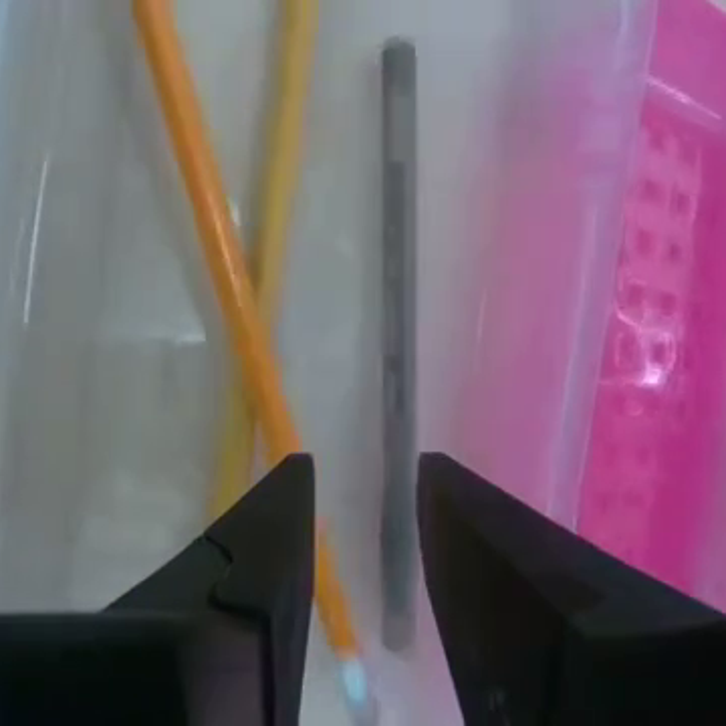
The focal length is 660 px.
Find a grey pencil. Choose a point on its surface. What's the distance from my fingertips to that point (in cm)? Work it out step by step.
Where the fingertips would meet: at (368, 477), depth ≈ 10.9 cm
Grey pencil: at (398, 321), depth ≈ 16.7 cm
Ahead = object depth - fingertip depth = 16.7 - 10.9 = 5.8 cm
Right of the fingertips ≈ 1.3 cm
Down from the fingertips ≈ -3.0 cm
Distance = √(ahead² + right² + down²) = √(5.8² + 1.3² + (-3.0)²) = 6.7 cm
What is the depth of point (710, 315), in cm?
23.7
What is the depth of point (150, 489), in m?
0.147
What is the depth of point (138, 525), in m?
0.147
